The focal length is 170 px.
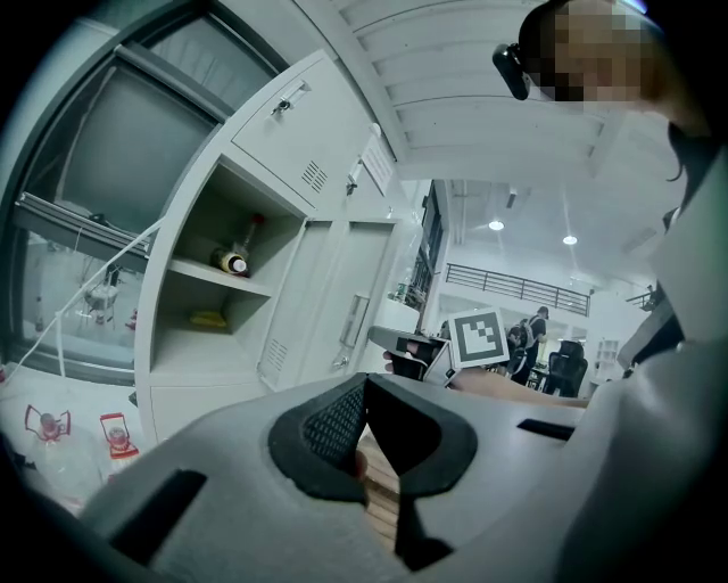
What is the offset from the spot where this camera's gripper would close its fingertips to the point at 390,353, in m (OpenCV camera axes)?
(0.035, 0.053, 0.158)

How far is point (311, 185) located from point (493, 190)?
525.5 cm

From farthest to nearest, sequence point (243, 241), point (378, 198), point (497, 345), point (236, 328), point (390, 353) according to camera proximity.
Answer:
point (378, 198), point (243, 241), point (236, 328), point (390, 353), point (497, 345)

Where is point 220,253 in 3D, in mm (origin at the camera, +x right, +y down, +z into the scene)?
(-446, -108, 436)

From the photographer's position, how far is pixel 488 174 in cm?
116.0

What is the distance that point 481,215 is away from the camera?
14.929 ft

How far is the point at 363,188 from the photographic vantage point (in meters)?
0.57

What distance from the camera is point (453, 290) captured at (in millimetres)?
5682

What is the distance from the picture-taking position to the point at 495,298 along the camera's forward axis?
505.4 centimetres

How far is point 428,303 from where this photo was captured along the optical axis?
17.163ft

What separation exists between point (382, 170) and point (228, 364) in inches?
33.72

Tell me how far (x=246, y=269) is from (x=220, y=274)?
0.843 ft

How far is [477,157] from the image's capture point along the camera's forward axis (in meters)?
1.19

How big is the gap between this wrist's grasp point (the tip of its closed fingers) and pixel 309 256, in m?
0.35

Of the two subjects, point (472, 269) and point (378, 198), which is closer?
point (378, 198)

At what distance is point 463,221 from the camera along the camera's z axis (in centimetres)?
514.5

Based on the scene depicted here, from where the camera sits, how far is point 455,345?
0.18 meters

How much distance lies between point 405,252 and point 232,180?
947 millimetres

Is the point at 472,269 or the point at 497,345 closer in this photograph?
the point at 497,345

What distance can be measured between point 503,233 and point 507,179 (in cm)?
494.9

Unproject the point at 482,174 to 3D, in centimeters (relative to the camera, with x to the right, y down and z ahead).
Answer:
(105.8, -101.3, 118.9)

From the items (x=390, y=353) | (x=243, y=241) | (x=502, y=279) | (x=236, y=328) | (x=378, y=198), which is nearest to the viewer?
(x=390, y=353)

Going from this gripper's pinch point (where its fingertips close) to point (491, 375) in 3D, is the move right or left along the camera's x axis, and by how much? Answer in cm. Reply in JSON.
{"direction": "right", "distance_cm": 15.3}

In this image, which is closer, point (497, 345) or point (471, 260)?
point (497, 345)

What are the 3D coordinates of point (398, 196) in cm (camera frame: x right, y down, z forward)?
(17.6, -47.0, 81.0)

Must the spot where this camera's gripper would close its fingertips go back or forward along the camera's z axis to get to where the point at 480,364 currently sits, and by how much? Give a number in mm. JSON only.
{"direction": "forward", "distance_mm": 48}

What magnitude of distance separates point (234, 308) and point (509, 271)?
677.6 cm
